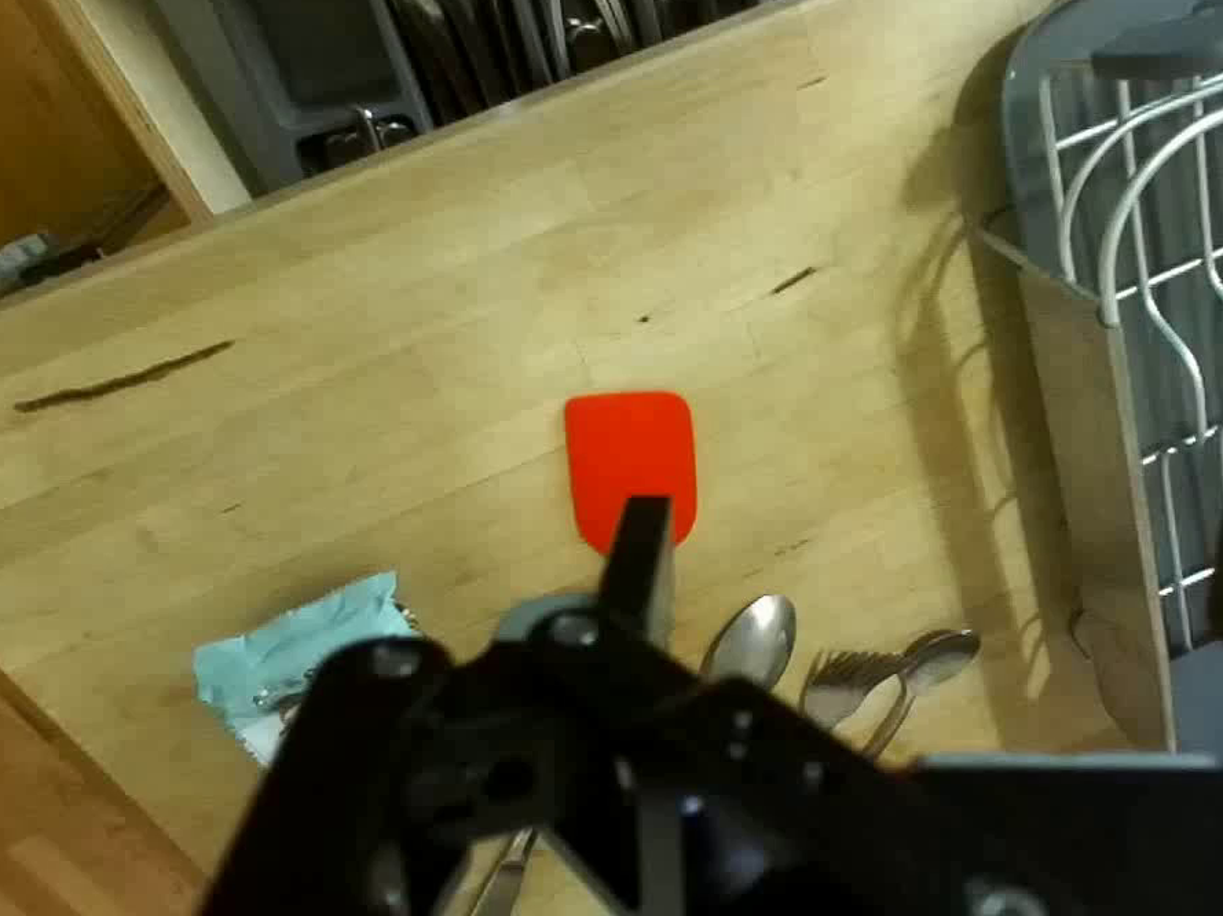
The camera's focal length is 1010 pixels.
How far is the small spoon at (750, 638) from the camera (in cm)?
54.6
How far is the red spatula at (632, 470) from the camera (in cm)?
45.2
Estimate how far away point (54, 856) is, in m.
1.586
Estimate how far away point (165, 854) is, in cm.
163.4
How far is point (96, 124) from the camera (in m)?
1.137
